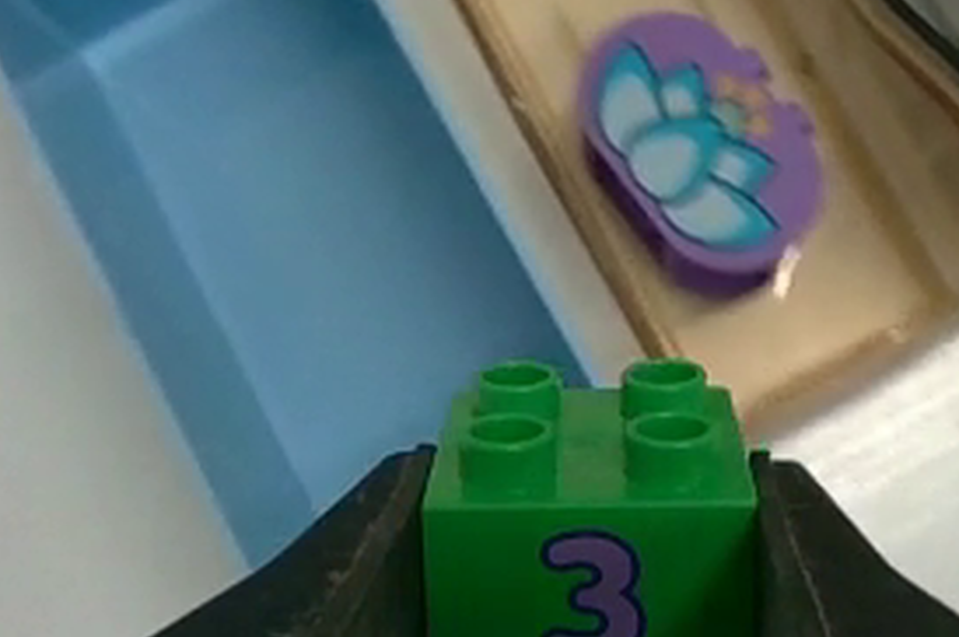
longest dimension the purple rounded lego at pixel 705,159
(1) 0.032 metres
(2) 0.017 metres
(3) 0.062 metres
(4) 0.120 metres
3
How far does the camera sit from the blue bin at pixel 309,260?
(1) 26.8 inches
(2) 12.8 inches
2
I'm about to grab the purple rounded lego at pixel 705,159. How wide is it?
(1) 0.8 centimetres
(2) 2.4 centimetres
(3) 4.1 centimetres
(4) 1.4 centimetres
3
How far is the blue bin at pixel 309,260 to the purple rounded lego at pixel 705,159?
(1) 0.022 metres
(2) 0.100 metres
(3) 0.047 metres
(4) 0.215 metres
2
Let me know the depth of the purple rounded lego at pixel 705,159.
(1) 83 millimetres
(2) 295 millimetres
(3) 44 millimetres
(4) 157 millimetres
2
